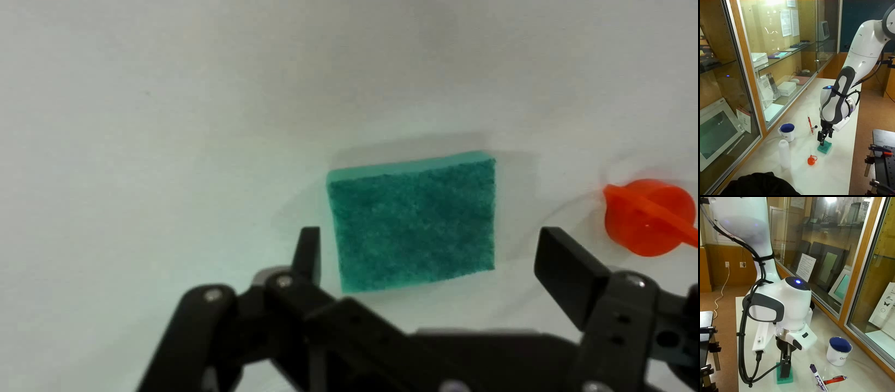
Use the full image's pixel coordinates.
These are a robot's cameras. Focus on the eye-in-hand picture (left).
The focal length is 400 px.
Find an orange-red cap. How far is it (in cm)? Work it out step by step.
Location: (648, 217)
Edges: (646, 178), (654, 257)
Size in pixels = √((654 − 646)² + (257 − 178)²) = 79 px
True size ≈ 4.3 cm
Depth = focal length × true size / size in pixels = 400 × 4.3 / 79 = 21.8 cm
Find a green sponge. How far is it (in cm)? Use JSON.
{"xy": [415, 224], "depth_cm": 19.5}
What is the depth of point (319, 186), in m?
0.208
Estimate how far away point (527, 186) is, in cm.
21.9
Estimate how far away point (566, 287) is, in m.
0.138
